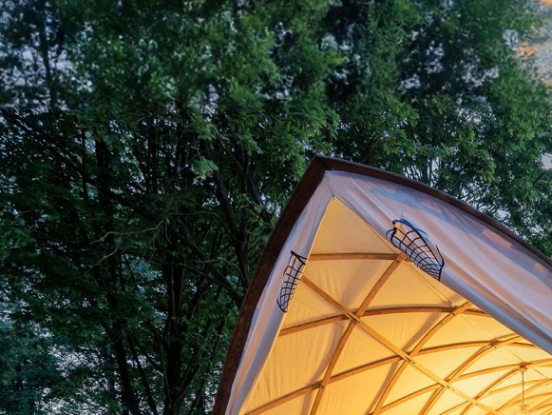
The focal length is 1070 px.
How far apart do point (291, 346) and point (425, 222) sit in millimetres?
2833

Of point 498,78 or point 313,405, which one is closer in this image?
point 313,405

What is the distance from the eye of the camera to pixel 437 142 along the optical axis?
19040 millimetres

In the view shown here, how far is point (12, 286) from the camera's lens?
21.1 metres

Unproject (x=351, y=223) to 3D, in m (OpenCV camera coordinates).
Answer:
(0.75, 0.16, 10.64)

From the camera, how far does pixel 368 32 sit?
19.1m

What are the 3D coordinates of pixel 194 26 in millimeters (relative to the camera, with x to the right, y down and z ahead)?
(-1094, -2572, 16176)

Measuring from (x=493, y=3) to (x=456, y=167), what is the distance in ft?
9.84

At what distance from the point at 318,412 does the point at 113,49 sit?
6240 mm

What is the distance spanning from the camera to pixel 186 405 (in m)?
25.6

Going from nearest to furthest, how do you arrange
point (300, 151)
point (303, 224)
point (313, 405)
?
point (303, 224), point (313, 405), point (300, 151)

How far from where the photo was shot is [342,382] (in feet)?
43.3

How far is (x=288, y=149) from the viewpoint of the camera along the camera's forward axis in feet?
54.8

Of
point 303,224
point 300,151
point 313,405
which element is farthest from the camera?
point 300,151

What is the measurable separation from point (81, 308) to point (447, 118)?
7457mm

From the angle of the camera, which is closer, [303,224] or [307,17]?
[303,224]

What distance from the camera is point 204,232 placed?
20.5m

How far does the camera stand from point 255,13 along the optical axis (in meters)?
16.7

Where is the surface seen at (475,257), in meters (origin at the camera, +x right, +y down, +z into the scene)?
(1.82, 0.45, 9.66)

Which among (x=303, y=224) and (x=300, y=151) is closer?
(x=303, y=224)

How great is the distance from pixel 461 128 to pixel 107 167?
628 centimetres

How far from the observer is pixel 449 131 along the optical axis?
19.0 meters

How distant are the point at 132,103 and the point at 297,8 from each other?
2933mm
